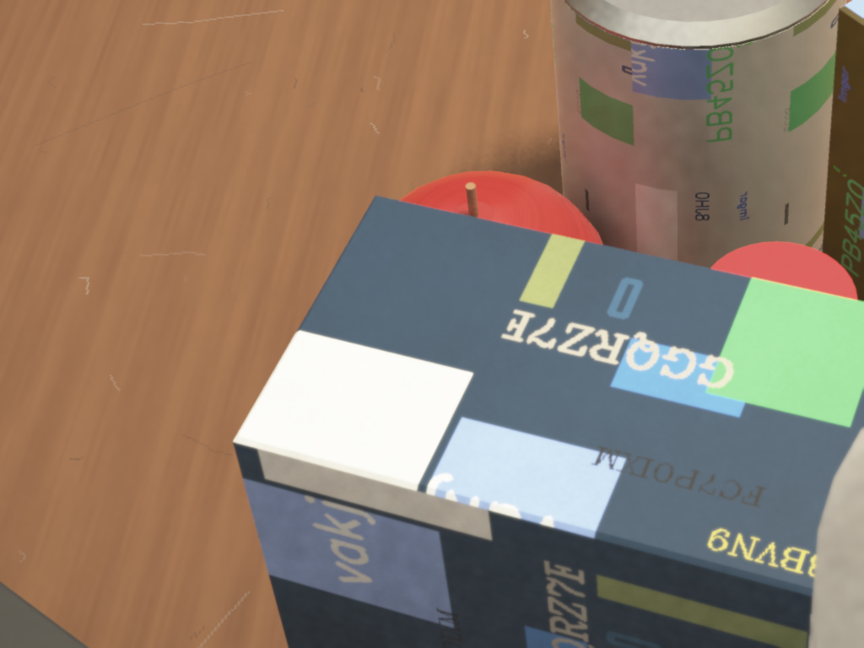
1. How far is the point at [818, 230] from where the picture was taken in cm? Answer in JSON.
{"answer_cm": 54.4}
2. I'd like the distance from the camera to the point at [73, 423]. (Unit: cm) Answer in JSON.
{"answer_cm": 55.5}
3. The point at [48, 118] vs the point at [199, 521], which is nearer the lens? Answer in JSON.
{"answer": "point at [199, 521]"}
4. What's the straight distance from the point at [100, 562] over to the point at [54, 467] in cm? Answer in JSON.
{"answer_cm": 3.6}
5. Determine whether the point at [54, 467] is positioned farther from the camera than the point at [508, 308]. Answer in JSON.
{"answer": true}
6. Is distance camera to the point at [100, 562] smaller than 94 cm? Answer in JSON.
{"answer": true}
